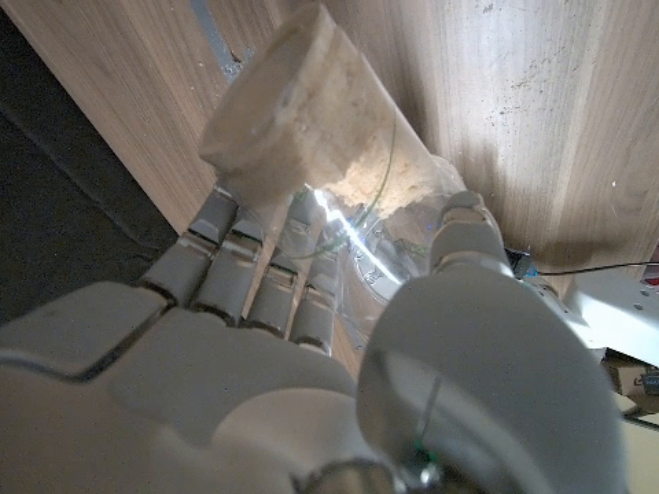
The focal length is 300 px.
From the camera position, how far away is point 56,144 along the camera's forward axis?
403mm

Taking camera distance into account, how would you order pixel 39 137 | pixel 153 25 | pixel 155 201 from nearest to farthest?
1. pixel 153 25
2. pixel 39 137
3. pixel 155 201

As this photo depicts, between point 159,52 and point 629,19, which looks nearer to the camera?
point 629,19

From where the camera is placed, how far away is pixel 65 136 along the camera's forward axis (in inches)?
16.34

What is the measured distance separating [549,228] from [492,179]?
11.3 centimetres

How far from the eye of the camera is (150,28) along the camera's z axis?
13.55 inches

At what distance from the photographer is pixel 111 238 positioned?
0.46m

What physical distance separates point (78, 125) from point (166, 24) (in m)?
0.23

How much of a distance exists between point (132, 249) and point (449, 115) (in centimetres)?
50.5

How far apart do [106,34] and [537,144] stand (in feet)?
1.71

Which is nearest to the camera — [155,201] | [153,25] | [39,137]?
[153,25]

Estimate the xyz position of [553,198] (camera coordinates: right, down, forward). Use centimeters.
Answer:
(27.5, -5.5, 41.2)

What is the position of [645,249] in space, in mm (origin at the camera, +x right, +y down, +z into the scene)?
(405, 4, 440)

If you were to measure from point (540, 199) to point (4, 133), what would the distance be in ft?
2.24

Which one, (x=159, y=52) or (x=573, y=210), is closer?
(x=159, y=52)

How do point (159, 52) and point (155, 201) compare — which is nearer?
point (159, 52)

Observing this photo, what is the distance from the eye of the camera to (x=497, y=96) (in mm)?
345

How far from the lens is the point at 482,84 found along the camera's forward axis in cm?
33.9

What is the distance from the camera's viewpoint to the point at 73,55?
37.6 centimetres

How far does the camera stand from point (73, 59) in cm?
38.0

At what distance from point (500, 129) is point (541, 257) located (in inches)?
8.23

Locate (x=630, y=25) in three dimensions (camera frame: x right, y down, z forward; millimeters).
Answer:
(255, -174, 296)

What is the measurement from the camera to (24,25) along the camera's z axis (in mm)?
359
